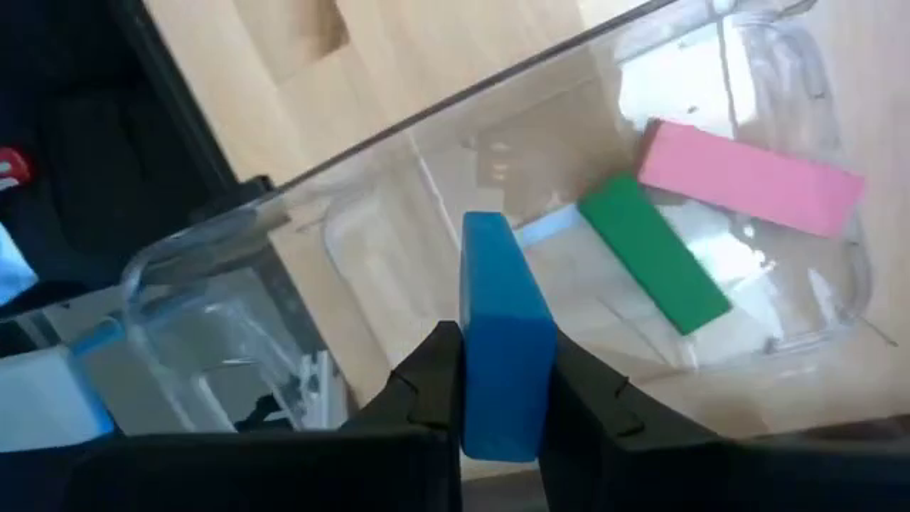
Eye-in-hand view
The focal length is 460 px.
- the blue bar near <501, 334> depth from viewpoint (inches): 3
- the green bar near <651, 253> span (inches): 3
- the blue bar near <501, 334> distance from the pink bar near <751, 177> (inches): 6
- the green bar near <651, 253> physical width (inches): 1
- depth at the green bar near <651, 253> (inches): 8
